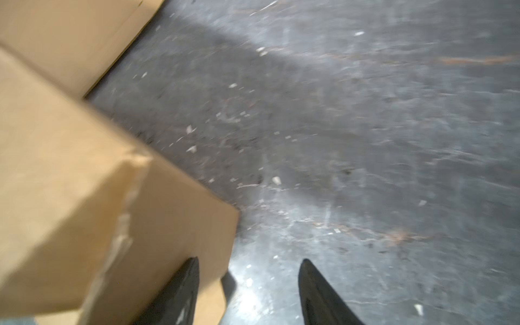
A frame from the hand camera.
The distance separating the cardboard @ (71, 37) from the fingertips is 0.442 meters.
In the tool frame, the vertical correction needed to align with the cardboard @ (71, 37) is 0.127 meters up.
